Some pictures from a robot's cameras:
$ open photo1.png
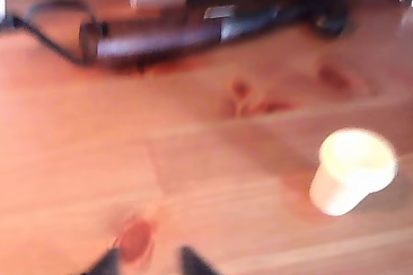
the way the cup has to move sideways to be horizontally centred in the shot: left.
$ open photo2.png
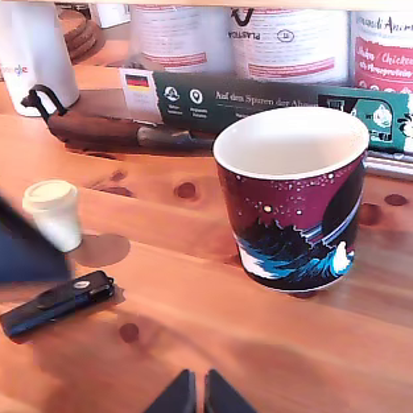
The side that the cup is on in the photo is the left.
